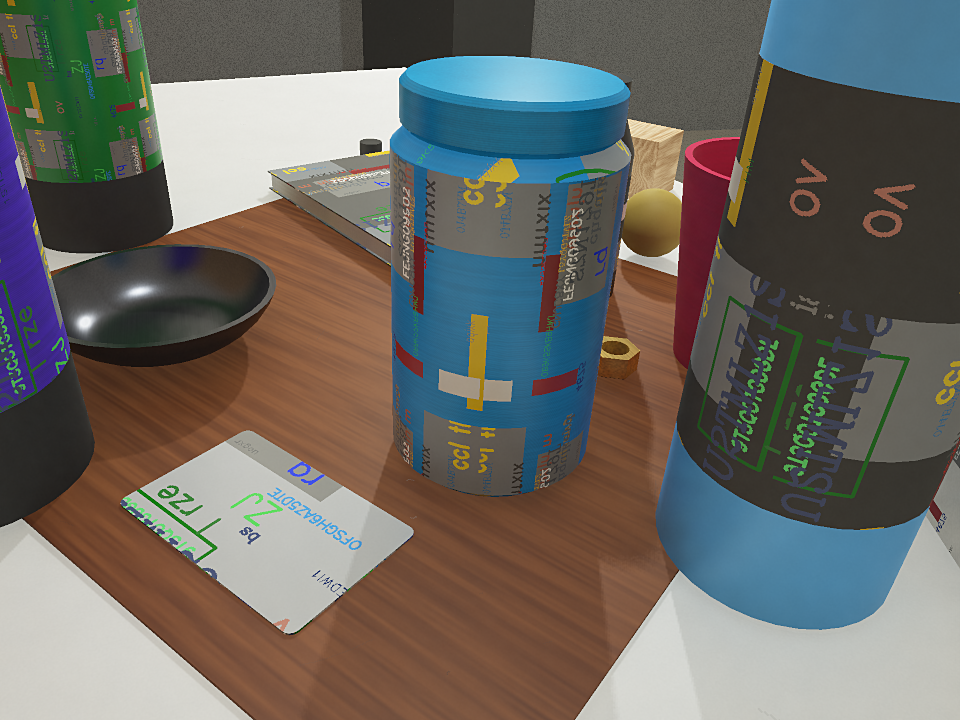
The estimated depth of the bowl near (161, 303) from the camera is 37 cm.
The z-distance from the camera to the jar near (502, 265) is 22 cm.
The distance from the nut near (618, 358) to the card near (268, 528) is 16 cm.
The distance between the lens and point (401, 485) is 27 cm.
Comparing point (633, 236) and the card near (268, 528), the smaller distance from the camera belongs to the card near (268, 528).
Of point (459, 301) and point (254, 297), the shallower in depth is point (459, 301).
